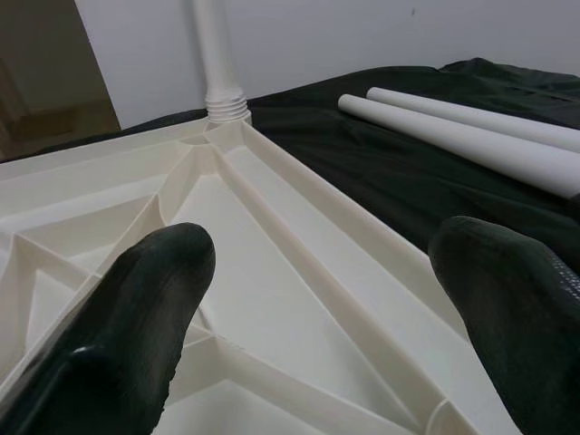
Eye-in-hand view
depth check: the surface at (477, 309) vs the surface at (275, 204), which is farther
A) the surface at (275, 204) B) the surface at (477, 309)
A
Can you measure the surface at (461, 313) to the surface at (275, 204)?
A) 23 cm B) 46 cm
A
Camera distance of the surface at (369, 246)?
A) 16 cm B) 11 cm C) 25 cm
C
What is the range offset of the surface at (531, 198) behind the surface at (324, 413)?
A) 10 cm B) 28 cm C) 16 cm D) 6 cm
C
What's the depth to the surface at (461, 313)?
A) 9 cm B) 6 cm
A
Estimate the camera's range to the surface at (488, 311).
A) 8 cm B) 3 cm C) 5 cm
A
